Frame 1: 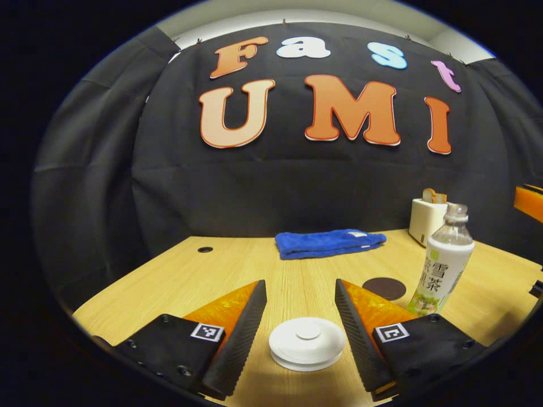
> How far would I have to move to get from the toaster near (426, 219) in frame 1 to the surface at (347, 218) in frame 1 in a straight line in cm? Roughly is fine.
Roughly 30 cm in a straight line.
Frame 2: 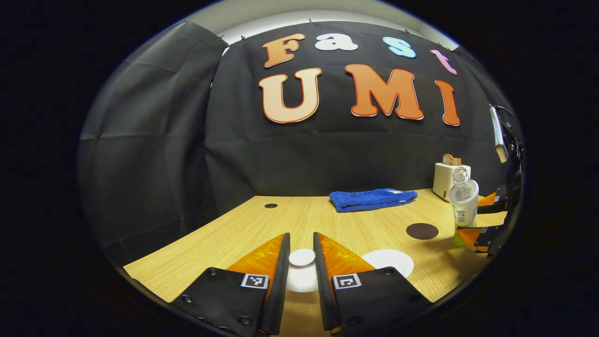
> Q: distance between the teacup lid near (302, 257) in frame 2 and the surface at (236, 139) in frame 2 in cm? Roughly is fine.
About 75 cm apart.
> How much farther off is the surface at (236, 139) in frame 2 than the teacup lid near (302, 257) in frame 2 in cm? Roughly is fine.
I'd say 62 cm.
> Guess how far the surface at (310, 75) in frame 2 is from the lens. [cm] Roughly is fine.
It's about 59 cm away.
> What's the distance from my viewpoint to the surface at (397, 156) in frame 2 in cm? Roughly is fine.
The depth is 58 cm.
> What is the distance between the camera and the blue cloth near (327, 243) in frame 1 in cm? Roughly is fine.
Around 52 cm.
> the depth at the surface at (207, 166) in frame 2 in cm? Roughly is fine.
The depth is 69 cm.
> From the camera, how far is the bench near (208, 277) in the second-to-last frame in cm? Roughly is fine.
About 39 cm.
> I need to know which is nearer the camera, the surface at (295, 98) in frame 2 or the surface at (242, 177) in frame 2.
That would be the surface at (295, 98) in frame 2.
